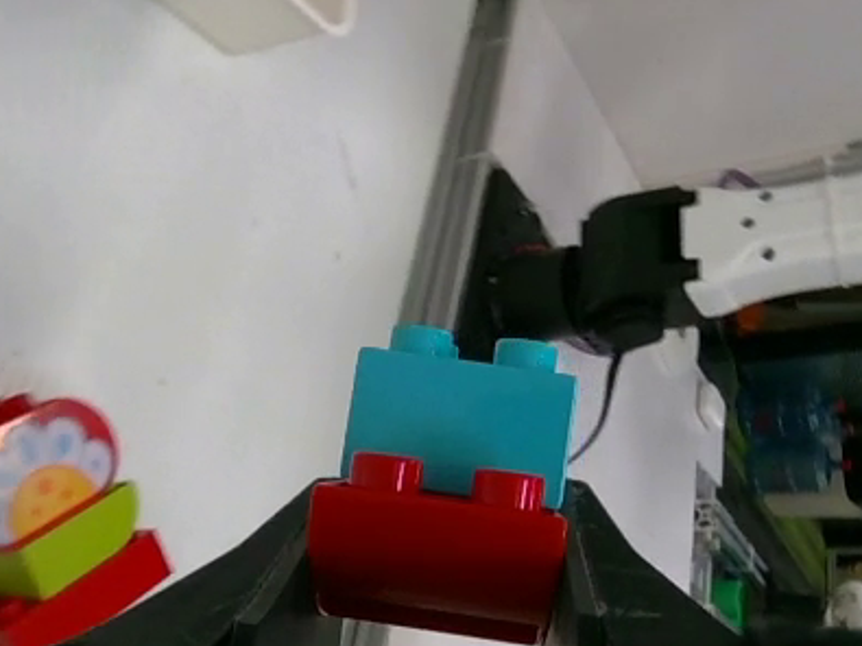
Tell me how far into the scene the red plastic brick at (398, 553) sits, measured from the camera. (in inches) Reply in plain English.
The camera is separated from the red plastic brick at (398, 553) by 4.2 inches.
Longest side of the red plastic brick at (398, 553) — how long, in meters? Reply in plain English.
End to end, the red plastic brick at (398, 553) spans about 0.033 meters.
